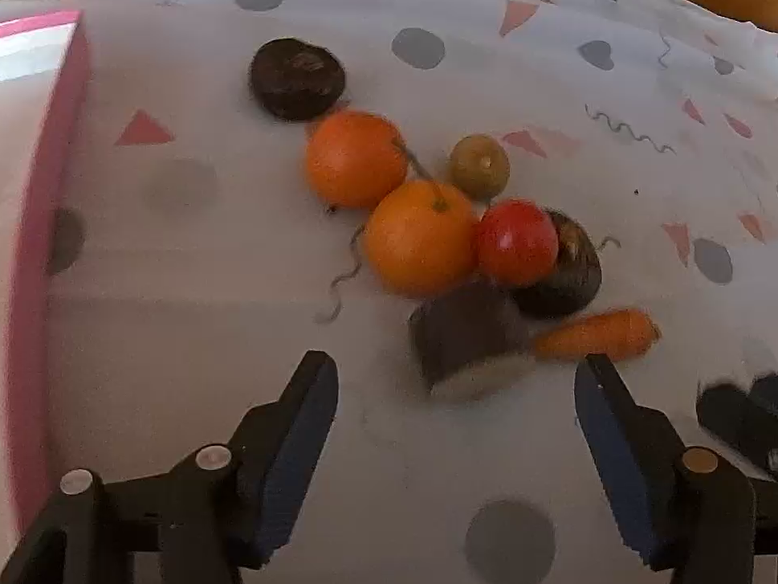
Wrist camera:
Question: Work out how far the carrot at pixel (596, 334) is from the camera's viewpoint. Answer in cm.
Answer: 17 cm, roughly.

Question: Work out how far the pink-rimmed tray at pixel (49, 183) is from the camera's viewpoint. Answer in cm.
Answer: 14 cm, roughly.

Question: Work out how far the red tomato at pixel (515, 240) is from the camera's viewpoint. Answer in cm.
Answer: 15 cm, roughly.

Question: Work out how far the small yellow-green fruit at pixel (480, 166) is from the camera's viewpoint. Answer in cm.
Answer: 20 cm, roughly.

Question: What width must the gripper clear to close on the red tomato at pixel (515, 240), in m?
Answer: 0.03 m, roughly.

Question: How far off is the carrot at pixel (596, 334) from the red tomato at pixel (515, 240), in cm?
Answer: Close to 5 cm.

